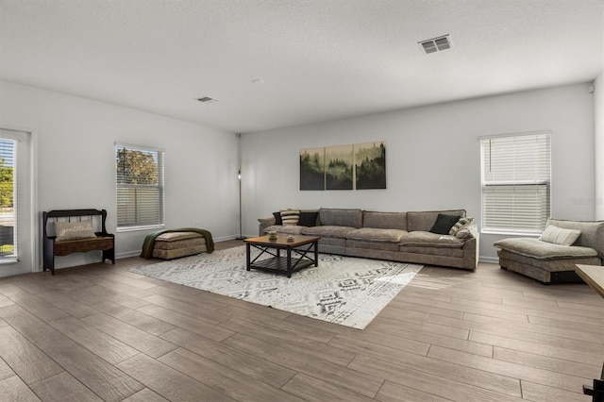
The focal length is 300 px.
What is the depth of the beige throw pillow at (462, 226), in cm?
492.2
